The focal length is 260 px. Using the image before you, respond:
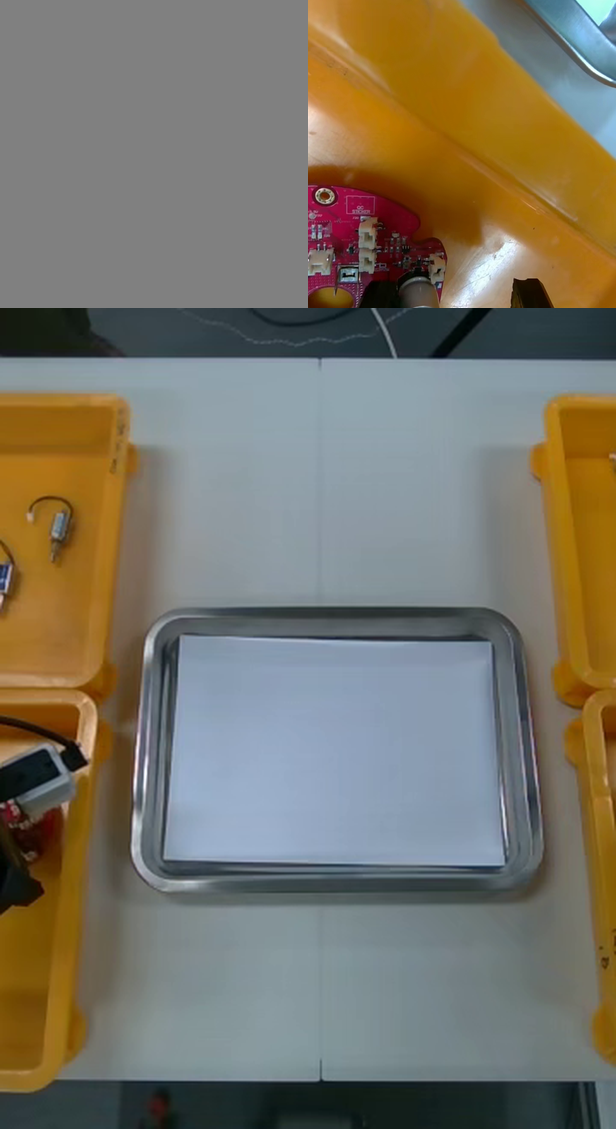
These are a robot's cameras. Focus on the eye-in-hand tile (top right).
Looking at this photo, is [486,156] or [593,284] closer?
[486,156]

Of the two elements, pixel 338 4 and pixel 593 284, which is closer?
pixel 338 4

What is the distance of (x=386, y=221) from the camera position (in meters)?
0.093

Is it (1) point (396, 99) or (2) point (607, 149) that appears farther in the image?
(2) point (607, 149)

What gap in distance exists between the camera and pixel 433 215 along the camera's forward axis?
11.3 cm

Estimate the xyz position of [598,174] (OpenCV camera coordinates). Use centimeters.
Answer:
(6.9, 1.0, 13.0)

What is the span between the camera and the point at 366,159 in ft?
0.333

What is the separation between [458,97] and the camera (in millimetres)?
106

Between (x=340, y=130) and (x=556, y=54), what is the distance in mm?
95

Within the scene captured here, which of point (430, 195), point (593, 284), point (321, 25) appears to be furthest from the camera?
point (593, 284)

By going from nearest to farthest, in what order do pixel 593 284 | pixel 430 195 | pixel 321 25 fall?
pixel 321 25
pixel 430 195
pixel 593 284

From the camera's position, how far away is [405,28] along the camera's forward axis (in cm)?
9.6

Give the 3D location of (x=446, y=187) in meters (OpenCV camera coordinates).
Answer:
(-0.007, 0.015, 0.112)

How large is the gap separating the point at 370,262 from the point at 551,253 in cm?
9.2

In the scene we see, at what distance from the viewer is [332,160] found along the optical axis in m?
0.098

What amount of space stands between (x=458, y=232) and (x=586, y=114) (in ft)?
0.268

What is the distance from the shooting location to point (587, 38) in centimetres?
8.3

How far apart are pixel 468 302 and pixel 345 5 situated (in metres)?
0.139

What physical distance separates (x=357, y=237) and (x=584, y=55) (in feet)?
0.327

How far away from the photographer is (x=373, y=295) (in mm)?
88

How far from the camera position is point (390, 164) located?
0.343 feet

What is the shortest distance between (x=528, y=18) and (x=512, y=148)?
54mm

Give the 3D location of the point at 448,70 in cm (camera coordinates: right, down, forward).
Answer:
(-0.5, -3.3, 10.3)
